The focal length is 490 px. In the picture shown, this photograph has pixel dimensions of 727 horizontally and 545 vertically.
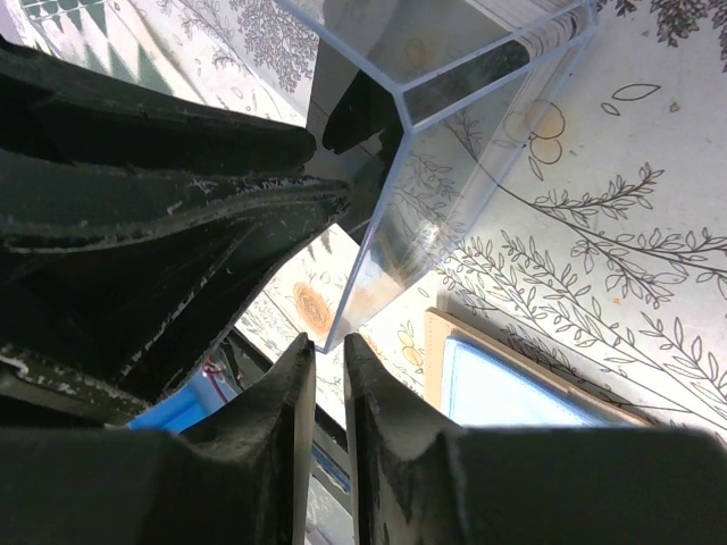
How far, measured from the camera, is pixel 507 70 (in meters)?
0.092

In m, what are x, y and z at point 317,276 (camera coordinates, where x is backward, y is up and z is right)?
(-0.266, -0.002, -0.025)

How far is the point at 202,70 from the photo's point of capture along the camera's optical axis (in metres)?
0.243

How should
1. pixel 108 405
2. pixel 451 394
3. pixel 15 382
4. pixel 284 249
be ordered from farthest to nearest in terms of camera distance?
1. pixel 451 394
2. pixel 284 249
3. pixel 108 405
4. pixel 15 382

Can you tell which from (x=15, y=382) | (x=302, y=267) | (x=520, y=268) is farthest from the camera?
(x=302, y=267)

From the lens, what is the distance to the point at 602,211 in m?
0.129

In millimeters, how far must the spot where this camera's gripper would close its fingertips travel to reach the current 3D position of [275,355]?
260

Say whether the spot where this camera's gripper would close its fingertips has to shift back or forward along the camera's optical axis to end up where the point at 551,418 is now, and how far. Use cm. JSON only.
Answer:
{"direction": "forward", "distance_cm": 2.6}

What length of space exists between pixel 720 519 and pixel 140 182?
0.300ft

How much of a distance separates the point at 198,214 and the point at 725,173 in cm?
10.7

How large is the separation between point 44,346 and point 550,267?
13.1 centimetres

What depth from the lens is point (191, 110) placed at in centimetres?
11.7

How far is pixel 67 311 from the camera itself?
0.096 meters

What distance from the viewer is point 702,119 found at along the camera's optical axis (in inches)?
4.05

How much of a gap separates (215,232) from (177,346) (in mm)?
35

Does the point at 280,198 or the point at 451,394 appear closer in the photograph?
the point at 280,198

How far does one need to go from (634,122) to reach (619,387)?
83 mm

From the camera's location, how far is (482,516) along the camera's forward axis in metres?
0.030

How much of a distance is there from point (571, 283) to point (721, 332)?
3.7 cm

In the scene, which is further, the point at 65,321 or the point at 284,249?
the point at 284,249

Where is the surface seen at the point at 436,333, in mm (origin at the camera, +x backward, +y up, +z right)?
(-197, -24, 29)

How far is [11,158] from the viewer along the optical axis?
0.070 meters

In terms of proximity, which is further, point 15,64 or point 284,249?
point 284,249

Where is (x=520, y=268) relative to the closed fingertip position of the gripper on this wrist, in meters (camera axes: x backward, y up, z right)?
(-0.010, 0.021, 0.060)

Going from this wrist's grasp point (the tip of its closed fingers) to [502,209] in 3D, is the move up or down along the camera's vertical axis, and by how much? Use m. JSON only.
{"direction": "up", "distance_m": 0.039}

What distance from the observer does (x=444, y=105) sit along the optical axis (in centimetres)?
8.0

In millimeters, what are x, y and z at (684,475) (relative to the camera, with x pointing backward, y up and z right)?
(-32, -13, 21)
